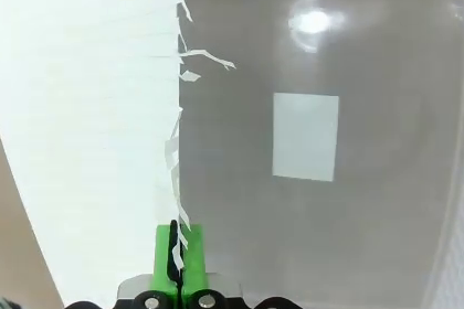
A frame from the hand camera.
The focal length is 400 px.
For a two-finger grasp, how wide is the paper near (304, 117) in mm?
About 35mm
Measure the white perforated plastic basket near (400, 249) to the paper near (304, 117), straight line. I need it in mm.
About 104mm
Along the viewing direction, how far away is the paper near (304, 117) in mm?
About 210mm
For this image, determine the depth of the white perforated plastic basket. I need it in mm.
About 215mm
